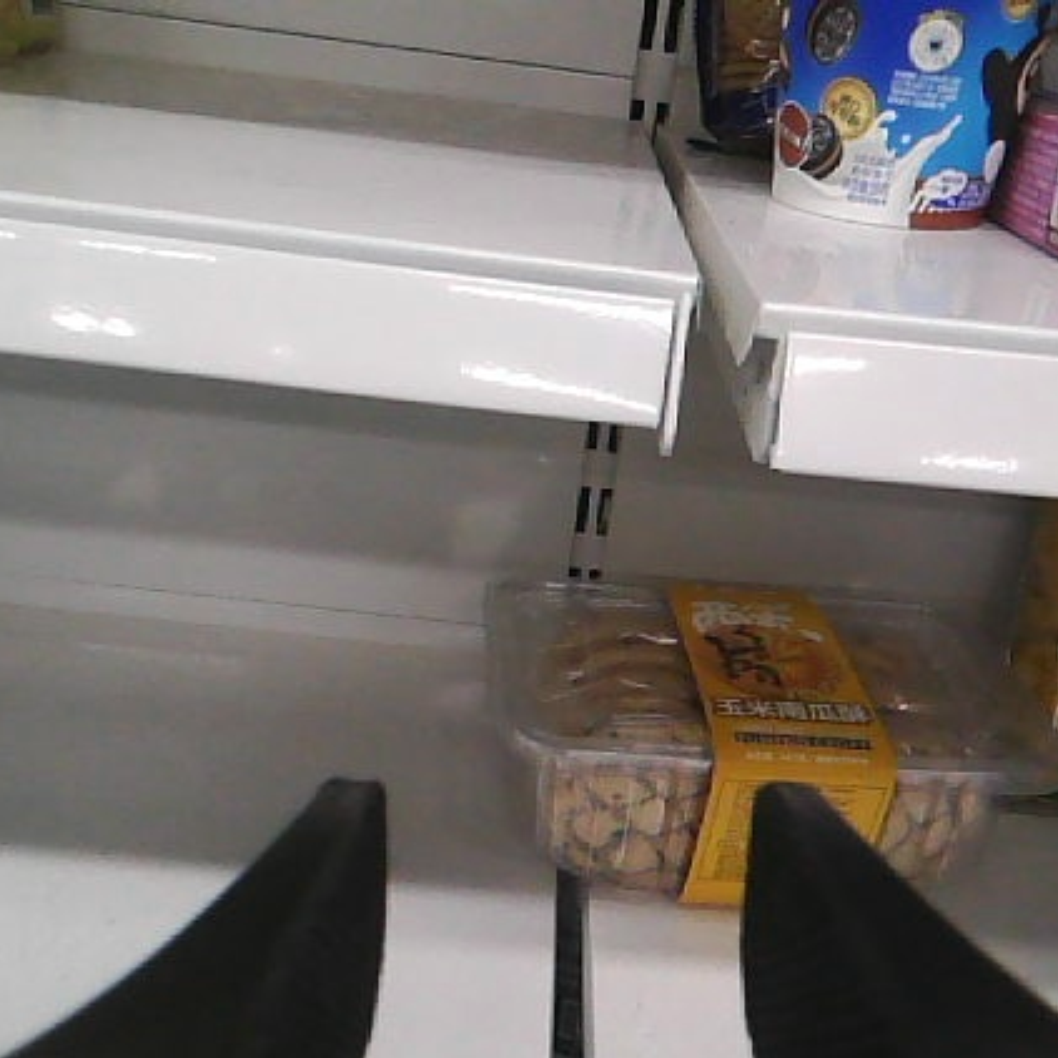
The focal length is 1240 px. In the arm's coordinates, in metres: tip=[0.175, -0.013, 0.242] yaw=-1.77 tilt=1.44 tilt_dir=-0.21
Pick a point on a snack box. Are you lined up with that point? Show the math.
Snack box: pixel (743, 738)
Spot straight below the gripper: below the image
Offset right in the image ≈ 0.091 m
Offset up in the image ≈ 0.305 m
Image right, in the arm's axes = (cos(yaw), sin(yaw)) = (cos(-1.77), sin(-1.77)) = (-0.198, -0.980)
Image up, in the arm's axes = (-sin(yaw), cos(yaw)) = (0.980, -0.198)
Move = offset right × image right + offset up × image up = 0.091 × (-0.198, -0.980) + 0.305 × (0.980, -0.198) = (0.281, -0.150) m
New position = tip + move = (0.175, -0.013) + (0.281, -0.150) = (0.456, -0.163) m
Distance to move = √(0.281² + (-0.150)²) = 0.319 m
Lined up (within 0.02 m)? 0.319 ≥ 0.02, so no
